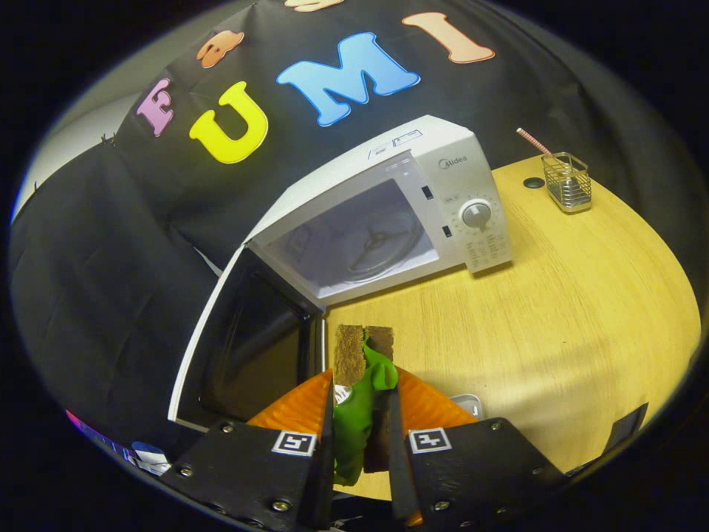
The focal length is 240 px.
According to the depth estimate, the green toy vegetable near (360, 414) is 3.5 inches from the camera.
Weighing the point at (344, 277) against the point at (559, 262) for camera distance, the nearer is the point at (559, 262).
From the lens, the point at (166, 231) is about 32.2 inches away.
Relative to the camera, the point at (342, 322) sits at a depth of 18.2 inches.
